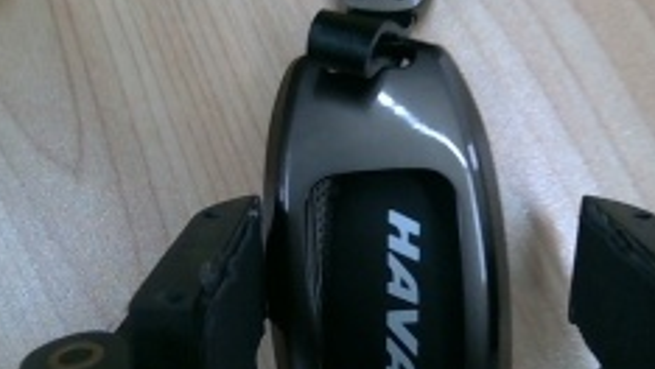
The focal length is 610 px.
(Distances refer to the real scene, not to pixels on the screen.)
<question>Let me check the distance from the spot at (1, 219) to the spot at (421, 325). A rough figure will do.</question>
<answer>0.09 m</answer>
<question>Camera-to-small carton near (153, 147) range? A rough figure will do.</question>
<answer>I can't answer that: there isn't a small carton in the photo.</answer>
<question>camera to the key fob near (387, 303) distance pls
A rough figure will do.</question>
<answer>Approximately 0.10 m.</answer>
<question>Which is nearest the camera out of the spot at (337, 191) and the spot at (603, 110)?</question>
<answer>The spot at (337, 191).</answer>
